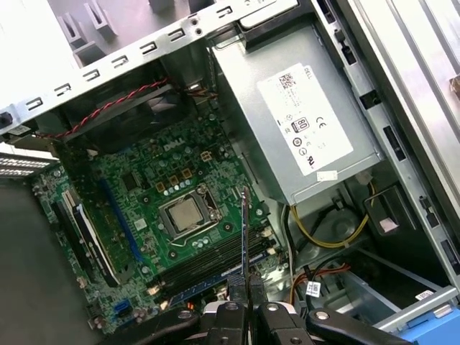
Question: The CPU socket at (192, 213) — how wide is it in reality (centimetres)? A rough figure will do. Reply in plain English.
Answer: About 7 centimetres, judging by the image.

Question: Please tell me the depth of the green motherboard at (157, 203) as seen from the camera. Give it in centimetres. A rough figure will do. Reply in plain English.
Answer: That's 35 centimetres.

